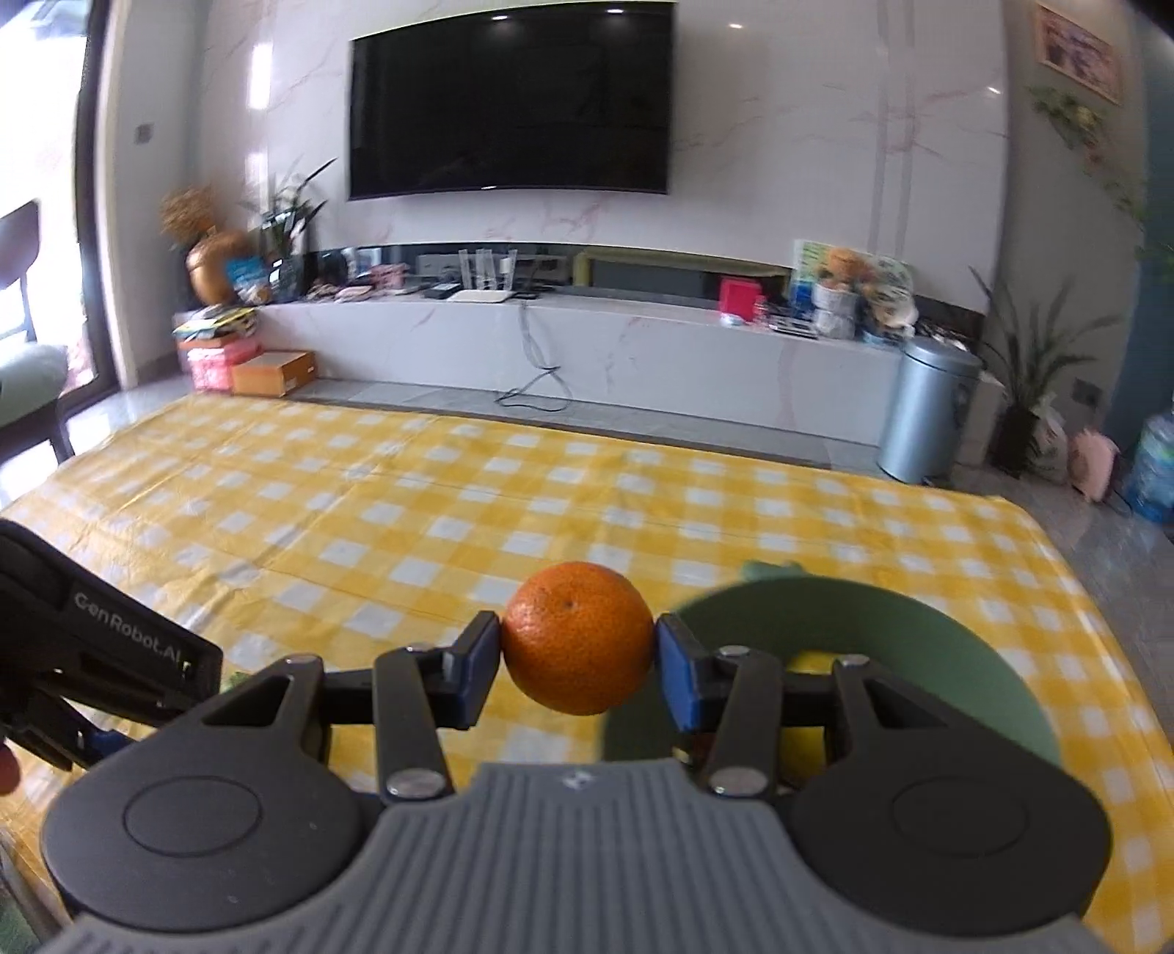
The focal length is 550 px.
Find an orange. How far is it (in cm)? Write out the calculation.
Location: (577, 627)
Edges: (577, 562), (577, 715)
Span in the image = 715 - 562 = 153 px
Real span: about 4.0 cm
Distance = focal length * real span / span in the image = 550 * 4.0 / 153 = 14.4 cm
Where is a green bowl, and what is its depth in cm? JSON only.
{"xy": [784, 614], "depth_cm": 24.8}
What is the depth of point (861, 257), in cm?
154.1
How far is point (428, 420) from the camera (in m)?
0.602
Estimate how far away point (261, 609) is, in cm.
32.4
